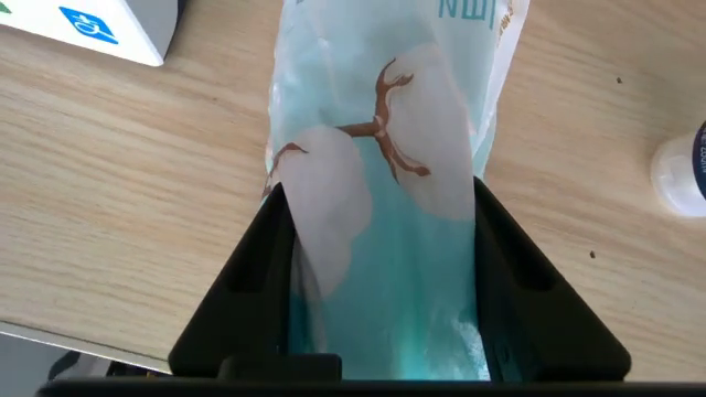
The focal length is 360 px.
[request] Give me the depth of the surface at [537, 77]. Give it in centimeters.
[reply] 19.9 centimeters or so.
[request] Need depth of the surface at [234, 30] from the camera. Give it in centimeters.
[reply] 17.8 centimeters from the camera.
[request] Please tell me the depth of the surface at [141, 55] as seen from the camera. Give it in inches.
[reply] I'd say 6.5 inches.
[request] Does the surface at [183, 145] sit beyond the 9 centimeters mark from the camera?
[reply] yes
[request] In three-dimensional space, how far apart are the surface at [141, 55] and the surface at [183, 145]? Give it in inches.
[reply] My estimate is 1.7 inches.
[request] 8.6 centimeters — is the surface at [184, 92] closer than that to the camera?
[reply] no
